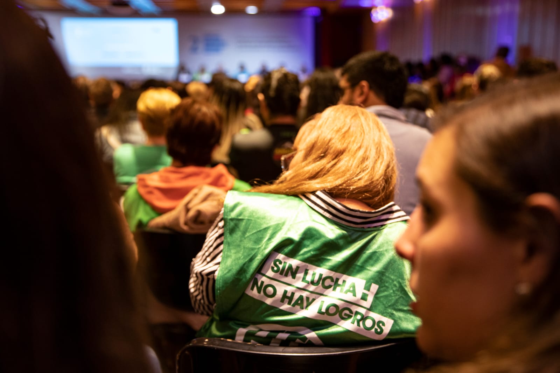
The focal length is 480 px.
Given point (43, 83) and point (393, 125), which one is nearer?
point (43, 83)

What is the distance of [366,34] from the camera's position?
54.7ft

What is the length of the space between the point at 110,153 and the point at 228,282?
99.4 inches

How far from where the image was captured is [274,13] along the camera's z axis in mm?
16516

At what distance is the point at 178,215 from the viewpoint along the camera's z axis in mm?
1805

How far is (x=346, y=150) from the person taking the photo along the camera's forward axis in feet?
4.28

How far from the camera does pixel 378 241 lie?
4.00 ft

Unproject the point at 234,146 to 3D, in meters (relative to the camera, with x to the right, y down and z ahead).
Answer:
(-0.30, -0.26, 3.15)

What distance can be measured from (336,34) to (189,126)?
15.7 metres

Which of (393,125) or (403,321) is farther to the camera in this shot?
(393,125)

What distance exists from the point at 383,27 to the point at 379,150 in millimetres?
15280

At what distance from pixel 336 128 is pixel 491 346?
3.02 ft

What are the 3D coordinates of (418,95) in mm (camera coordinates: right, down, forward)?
(1072, -706, 3688)

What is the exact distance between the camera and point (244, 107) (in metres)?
4.03

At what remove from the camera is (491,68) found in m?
4.29

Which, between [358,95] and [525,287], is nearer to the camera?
[525,287]

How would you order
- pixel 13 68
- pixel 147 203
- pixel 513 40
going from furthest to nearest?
pixel 513 40
pixel 147 203
pixel 13 68

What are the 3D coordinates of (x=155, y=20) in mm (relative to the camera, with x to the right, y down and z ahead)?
(-3895, -5173, 14867)

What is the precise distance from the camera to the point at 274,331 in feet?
3.97

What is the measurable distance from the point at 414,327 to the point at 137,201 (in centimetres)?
140

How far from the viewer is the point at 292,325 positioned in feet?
3.92

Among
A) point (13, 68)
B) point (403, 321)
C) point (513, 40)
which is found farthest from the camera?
point (513, 40)

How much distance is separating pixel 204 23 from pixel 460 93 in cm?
1332
